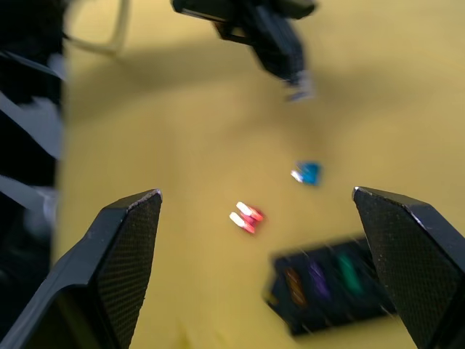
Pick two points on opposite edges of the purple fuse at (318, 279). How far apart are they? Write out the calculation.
Actual size ≈ 2.2 cm
Endpoints: (312, 261), (325, 298)
Size in pixels = √((325 − 312)² + (298 − 261)²) = 39 px
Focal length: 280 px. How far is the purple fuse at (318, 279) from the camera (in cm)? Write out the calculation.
Depth = focal length × actual size ÷ size in pixels = 280 × 2.2 ÷ 39 = 15.8 cm
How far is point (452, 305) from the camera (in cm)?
5.9
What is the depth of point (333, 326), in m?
0.162
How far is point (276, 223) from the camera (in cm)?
21.3
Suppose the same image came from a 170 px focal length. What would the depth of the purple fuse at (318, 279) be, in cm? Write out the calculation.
Depth = focal length × actual size ÷ size in pixels = 170 × 2.2 ÷ 39 = 9.6 cm
